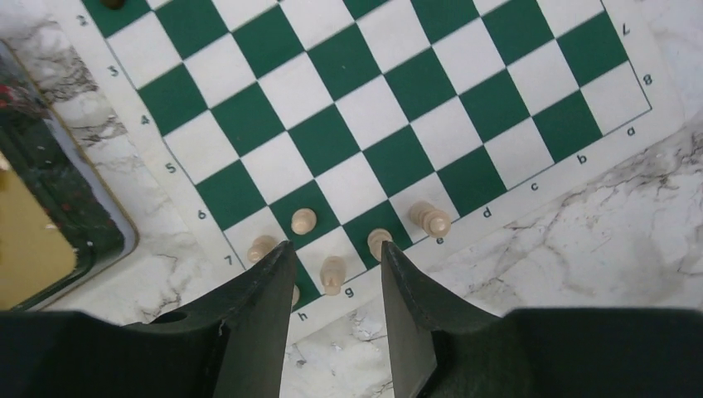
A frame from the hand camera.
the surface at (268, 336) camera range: 9.8 cm
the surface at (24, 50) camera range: 23.6 cm
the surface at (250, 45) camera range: 23.4 cm
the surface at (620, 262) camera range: 25.4 cm
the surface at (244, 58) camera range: 23.5 cm
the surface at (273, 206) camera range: 24.7 cm
